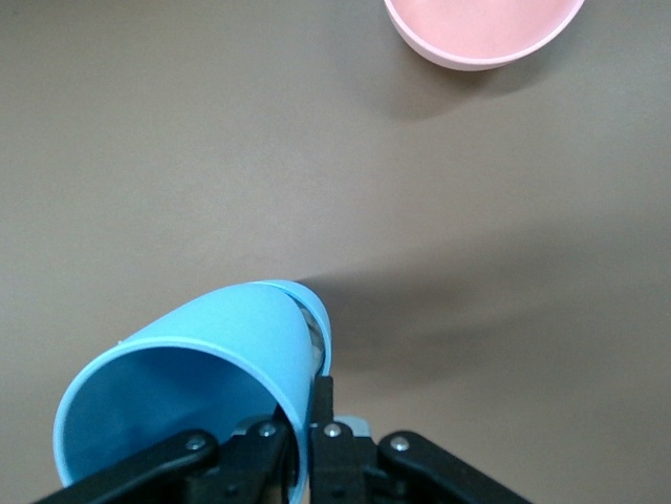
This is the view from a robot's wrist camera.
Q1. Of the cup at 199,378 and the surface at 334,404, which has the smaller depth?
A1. The cup at 199,378.

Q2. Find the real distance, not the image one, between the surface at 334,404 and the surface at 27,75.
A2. 36.5 cm.

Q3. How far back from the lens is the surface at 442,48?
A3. 29.6 cm.

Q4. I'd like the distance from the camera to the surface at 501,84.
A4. 30.8 cm.

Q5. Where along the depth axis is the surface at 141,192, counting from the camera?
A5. 32.7 cm.

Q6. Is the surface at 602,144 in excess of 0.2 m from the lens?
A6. Yes.

